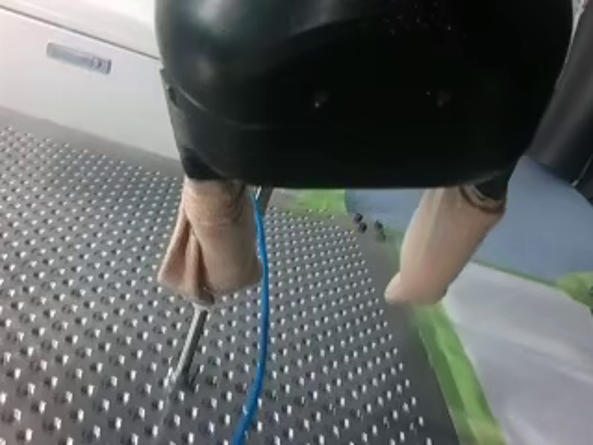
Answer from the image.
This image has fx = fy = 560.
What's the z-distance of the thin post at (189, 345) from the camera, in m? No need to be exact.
Roughly 0.34 meters.
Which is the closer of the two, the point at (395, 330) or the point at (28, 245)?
The point at (28, 245).
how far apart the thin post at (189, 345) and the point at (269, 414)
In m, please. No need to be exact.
Roughly 0.07 meters.
